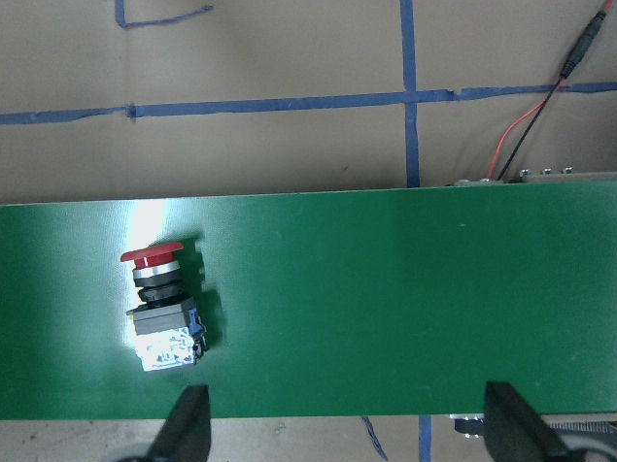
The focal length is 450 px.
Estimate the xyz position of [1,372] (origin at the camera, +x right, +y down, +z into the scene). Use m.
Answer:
(-0.215, 0.099, 0.315)

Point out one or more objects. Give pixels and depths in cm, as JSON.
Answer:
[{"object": "red button", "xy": [160, 311], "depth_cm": 28.7}]

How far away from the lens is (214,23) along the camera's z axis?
38.5cm

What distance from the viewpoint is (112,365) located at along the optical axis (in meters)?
0.31

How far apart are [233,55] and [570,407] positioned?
0.36 metres

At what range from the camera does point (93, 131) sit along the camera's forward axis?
389 millimetres

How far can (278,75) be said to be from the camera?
0.38 metres

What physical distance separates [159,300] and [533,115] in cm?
32.1

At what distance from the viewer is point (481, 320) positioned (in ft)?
0.97

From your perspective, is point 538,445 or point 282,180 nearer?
point 538,445

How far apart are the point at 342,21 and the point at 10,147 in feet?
1.00

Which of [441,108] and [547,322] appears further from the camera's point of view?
[441,108]

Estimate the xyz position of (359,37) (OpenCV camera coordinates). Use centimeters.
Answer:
(4.2, -16.2, 37.7)

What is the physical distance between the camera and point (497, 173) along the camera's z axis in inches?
14.46

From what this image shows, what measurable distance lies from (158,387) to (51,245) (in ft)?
0.41

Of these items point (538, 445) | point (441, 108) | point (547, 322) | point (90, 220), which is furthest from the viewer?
point (441, 108)

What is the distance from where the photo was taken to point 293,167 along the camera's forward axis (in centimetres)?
37.8

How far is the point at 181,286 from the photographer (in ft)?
1.00
